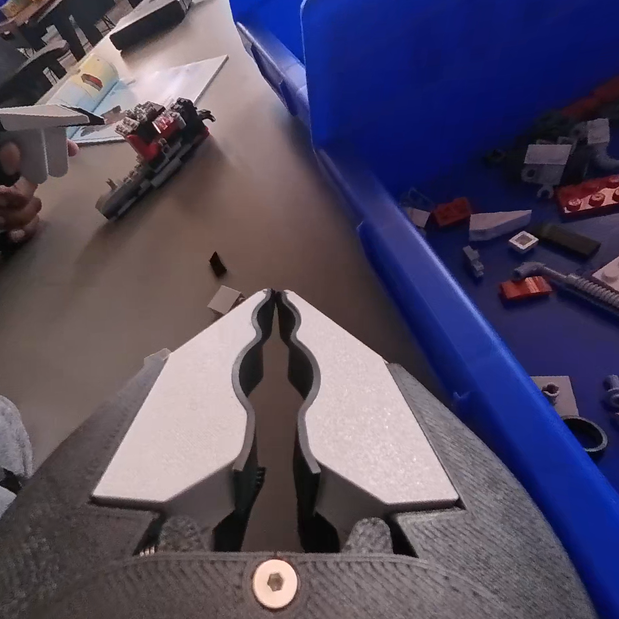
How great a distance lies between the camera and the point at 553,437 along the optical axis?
0.305 feet

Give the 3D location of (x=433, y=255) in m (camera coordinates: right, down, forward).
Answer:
(0.041, -0.017, 0.131)

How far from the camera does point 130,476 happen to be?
6.3 cm

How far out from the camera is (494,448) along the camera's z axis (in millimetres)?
102

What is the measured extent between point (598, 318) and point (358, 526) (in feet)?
0.460

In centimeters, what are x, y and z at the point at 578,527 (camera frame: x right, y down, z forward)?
(5.7, 4.7, 8.3)

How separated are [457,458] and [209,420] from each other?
0.051m

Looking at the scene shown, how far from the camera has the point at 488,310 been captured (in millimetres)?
167

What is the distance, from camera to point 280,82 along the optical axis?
23.9 cm

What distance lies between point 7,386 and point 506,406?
31.4 cm

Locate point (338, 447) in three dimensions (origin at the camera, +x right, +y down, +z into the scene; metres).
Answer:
(0.005, 0.028, 0.074)

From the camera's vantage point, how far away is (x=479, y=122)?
20.1 cm

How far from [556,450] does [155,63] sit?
1.950 ft

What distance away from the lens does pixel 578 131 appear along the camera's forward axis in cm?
19.6

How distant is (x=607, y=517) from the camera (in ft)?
0.270

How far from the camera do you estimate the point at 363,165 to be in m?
0.168

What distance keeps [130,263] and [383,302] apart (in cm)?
20.1
